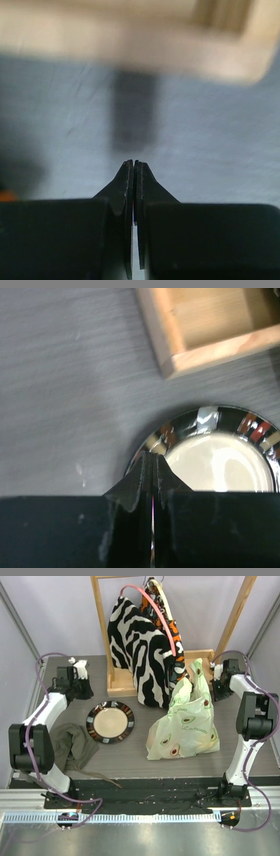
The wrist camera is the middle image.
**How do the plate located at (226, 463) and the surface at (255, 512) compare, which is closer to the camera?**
the surface at (255, 512)

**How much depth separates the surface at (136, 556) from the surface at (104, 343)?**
19.5cm

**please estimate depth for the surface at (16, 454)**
25.1cm

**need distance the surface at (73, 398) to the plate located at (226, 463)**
19.3cm

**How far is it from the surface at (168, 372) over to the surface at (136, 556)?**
20.9cm

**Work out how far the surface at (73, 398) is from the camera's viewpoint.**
25.6cm

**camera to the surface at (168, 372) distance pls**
24.7cm

